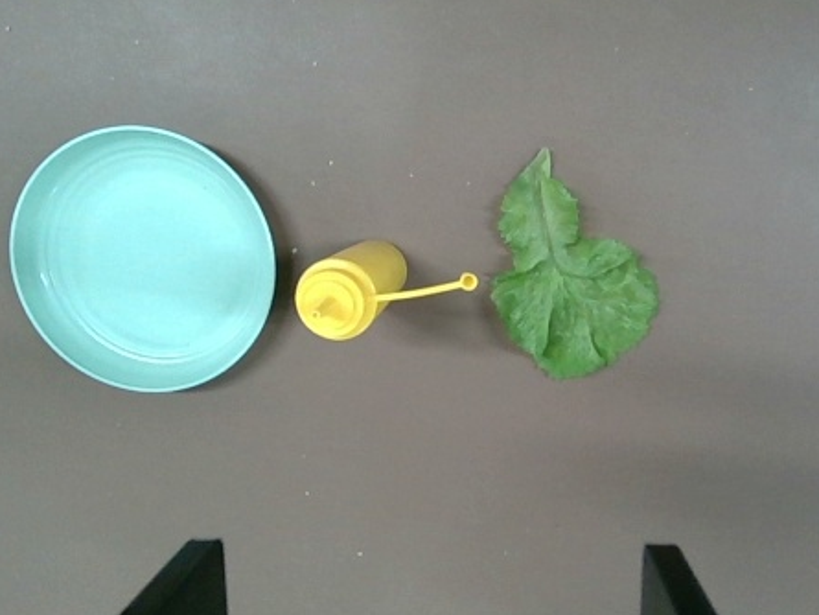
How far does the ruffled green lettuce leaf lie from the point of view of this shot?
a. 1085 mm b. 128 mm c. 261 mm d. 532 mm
d. 532 mm
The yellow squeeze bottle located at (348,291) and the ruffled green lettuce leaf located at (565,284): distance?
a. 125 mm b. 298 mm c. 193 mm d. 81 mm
c. 193 mm
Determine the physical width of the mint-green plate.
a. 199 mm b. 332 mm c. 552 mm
a. 199 mm
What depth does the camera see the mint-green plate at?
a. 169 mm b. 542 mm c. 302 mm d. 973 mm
b. 542 mm
